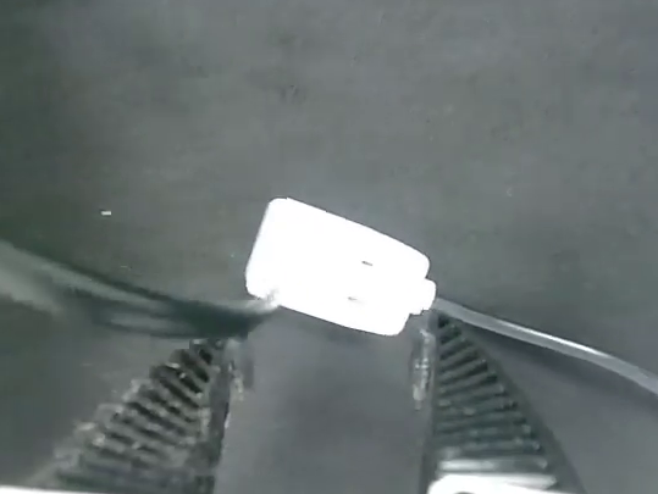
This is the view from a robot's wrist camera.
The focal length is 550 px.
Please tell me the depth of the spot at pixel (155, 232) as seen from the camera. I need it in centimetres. Around 17.4 centimetres.
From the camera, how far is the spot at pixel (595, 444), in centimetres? 21.3 centimetres, roughly.
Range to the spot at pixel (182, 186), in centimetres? Estimated at 17.3 centimetres.
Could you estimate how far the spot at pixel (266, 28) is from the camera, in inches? Close to 6.6 inches.
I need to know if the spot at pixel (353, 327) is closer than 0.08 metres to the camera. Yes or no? no
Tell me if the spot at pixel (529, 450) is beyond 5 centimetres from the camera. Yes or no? yes
